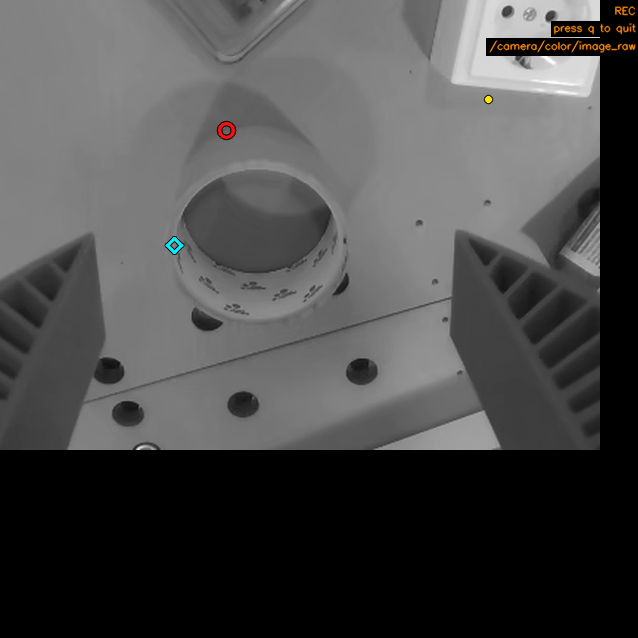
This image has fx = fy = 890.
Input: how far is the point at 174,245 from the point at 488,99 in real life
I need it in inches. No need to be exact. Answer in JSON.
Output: {"result_in": 7}
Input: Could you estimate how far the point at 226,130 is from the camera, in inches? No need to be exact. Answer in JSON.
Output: {"result_in": 17}
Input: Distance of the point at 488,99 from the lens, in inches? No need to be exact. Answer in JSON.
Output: {"result_in": 17}
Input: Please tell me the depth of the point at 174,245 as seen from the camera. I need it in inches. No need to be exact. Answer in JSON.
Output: {"result_in": 16}
